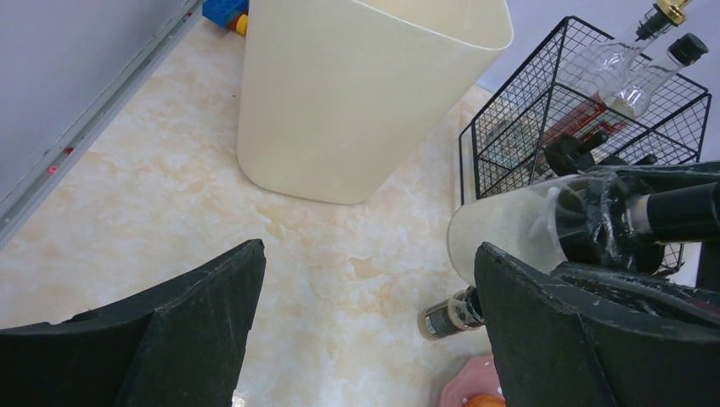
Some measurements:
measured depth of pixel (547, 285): 3.8 in
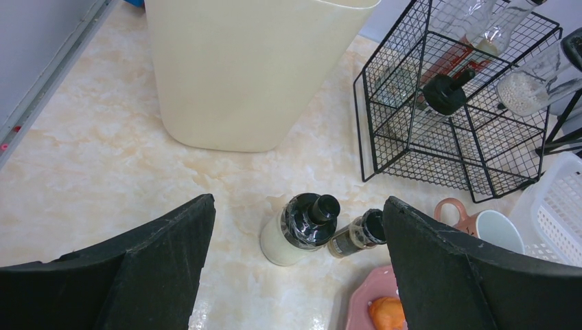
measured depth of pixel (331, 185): 18.5 in
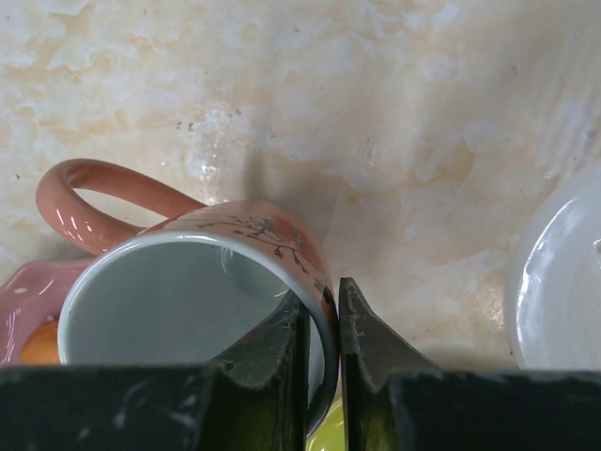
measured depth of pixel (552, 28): 6.4 in
